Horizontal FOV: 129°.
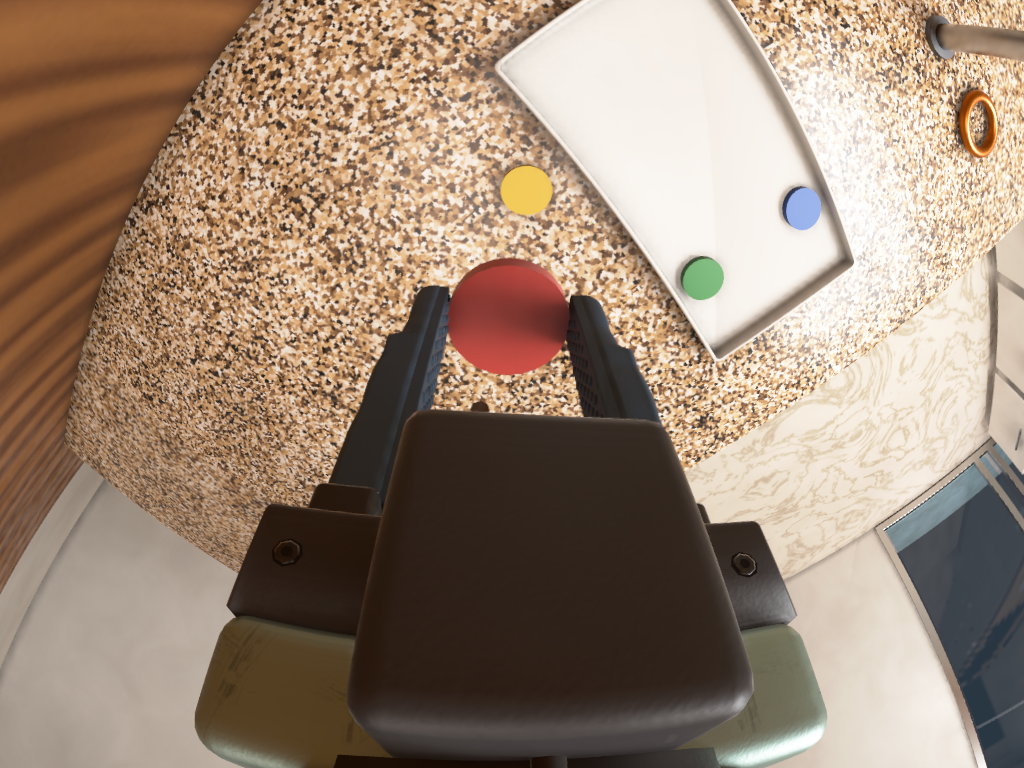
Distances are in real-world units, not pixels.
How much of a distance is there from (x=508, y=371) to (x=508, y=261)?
42mm

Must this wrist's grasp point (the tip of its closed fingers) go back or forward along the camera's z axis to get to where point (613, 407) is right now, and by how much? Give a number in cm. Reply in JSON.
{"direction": "back", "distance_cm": 5.8}

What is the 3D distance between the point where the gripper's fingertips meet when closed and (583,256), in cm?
26.5

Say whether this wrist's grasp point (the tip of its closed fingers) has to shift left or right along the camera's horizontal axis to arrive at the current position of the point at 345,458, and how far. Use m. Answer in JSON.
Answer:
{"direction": "left", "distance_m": 0.032}

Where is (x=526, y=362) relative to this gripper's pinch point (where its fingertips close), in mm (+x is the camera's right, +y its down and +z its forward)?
(7, 19, 4)

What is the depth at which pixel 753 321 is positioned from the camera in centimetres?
43.9

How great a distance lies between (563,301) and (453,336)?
4.1 centimetres

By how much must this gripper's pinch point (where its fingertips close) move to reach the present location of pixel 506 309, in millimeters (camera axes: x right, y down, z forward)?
(-1, 1, -9)

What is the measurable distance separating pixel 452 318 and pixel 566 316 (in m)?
0.04

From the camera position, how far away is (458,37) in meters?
0.29

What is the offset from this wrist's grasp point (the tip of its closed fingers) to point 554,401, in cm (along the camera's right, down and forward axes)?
(4.8, 4.7, 33.7)

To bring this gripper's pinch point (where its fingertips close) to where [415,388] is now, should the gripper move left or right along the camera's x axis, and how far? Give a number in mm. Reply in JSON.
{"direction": "left", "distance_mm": 22}

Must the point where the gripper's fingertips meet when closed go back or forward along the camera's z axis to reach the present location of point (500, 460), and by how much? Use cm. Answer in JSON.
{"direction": "back", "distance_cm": 12.2}

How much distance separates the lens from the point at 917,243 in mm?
375

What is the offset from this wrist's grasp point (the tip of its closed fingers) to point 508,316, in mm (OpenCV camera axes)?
(0, 3, -7)

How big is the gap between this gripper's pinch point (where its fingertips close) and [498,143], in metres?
0.25

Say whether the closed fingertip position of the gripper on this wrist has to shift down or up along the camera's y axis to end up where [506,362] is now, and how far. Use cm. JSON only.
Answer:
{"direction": "down", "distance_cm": 1.9}

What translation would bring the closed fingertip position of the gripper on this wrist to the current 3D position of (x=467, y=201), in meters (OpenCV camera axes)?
(-0.038, -0.132, 0.208)

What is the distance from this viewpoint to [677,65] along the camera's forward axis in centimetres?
29.7

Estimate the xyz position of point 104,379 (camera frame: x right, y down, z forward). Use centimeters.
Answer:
(-59.4, -0.7, 47.7)
